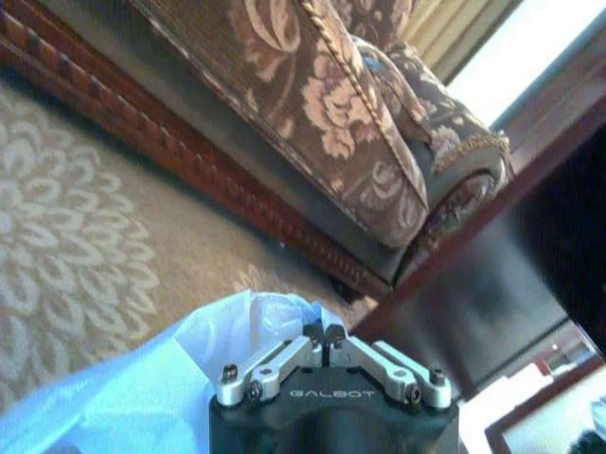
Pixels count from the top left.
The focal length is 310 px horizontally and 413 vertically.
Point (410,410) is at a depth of 11.8 cm.
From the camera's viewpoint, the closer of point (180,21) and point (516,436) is point (180,21).
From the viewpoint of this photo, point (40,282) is 41.5 cm away.
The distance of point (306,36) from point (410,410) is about 50.4 cm.
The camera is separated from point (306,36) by 52.2 cm.
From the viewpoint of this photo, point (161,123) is 57.6 cm away.
